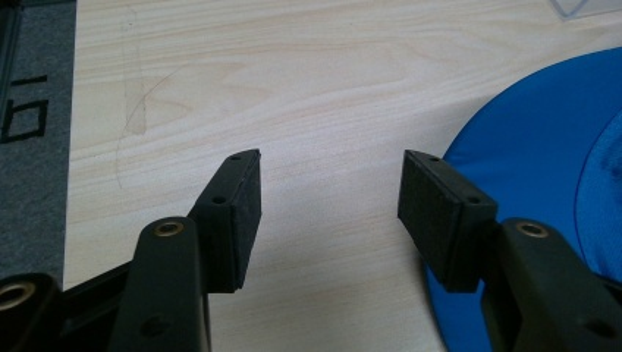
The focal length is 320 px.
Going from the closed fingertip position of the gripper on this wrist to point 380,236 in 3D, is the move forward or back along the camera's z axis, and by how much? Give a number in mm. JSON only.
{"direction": "forward", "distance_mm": 35}

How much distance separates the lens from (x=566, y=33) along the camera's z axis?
18.7 centimetres

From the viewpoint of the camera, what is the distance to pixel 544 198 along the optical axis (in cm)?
13.6

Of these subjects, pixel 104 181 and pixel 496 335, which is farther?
pixel 104 181

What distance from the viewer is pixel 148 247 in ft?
0.218

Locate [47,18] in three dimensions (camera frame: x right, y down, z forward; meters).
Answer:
(-0.838, -0.503, 1.006)

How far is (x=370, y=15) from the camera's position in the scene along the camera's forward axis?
0.619 feet

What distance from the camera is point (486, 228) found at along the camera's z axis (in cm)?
7.7

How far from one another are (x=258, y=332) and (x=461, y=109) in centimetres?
14.5

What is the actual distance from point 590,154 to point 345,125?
10.6cm

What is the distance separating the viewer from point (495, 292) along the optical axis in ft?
0.232

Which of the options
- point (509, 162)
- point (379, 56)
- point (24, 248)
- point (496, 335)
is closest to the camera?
point (496, 335)

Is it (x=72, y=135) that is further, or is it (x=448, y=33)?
(x=448, y=33)

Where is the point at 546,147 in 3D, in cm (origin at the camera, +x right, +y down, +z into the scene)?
(9.6, -1.2, 12.9)

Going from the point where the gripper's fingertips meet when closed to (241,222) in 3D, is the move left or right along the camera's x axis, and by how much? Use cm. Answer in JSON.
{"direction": "left", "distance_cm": 2.3}

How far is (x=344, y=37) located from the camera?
182 millimetres

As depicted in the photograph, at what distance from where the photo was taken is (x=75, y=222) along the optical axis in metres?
0.143

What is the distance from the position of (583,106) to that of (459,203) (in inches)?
3.65

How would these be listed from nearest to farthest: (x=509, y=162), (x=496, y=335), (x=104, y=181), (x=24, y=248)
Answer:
1. (x=496, y=335)
2. (x=509, y=162)
3. (x=104, y=181)
4. (x=24, y=248)

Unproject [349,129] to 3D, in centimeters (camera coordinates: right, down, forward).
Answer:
(2.0, -2.3, 16.1)

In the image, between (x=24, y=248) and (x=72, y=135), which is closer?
(x=72, y=135)

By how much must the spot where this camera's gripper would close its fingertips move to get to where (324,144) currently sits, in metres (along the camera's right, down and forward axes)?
(0.002, -0.011, 0.050)

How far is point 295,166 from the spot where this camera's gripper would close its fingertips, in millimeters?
48

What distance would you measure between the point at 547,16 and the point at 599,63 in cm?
9.6

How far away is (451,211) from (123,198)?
139 millimetres

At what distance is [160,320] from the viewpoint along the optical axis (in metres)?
0.050

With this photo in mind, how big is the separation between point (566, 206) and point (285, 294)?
127 mm
